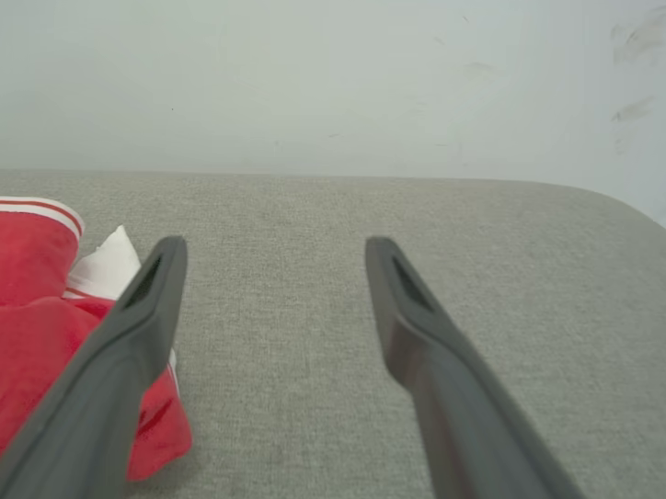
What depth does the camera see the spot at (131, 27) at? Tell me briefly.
The distance between the lens and the spot at (131, 27) is 46.5 cm.
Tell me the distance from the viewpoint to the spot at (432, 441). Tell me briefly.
From the viewpoint of this photo, the spot at (432, 441) is 7.6 cm away.
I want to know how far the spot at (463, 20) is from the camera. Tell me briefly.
Seen from the camera, the spot at (463, 20) lies at a depth of 50.4 cm.
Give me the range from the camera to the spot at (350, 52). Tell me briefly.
Looking through the camera, the spot at (350, 52) is about 51.0 cm away.
